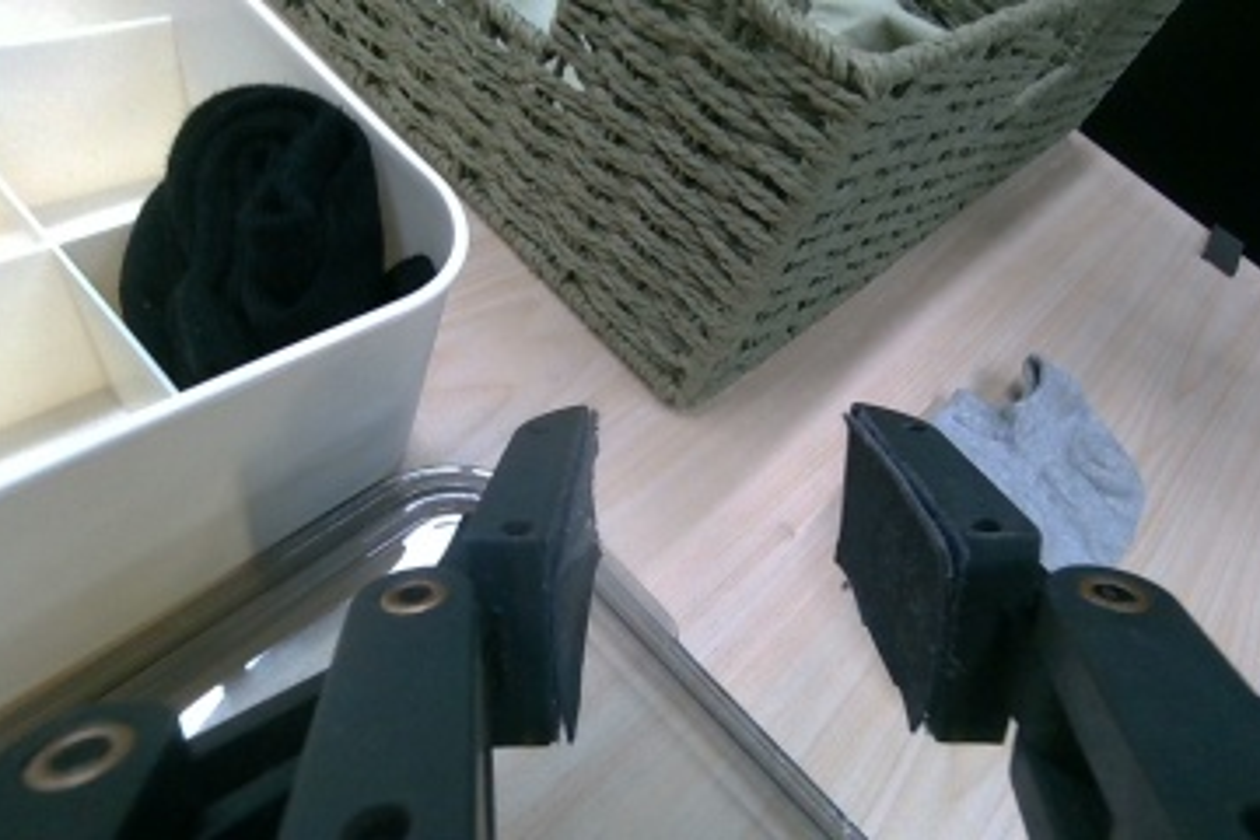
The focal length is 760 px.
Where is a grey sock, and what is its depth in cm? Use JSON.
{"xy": [1037, 442], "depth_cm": 27.5}
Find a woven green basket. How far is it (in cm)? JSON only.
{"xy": [705, 159], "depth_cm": 18.8}
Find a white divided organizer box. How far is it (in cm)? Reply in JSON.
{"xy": [103, 481], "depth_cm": 11.3}
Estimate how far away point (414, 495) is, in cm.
19.6
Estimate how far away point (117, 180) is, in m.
0.22
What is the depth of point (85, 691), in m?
0.15
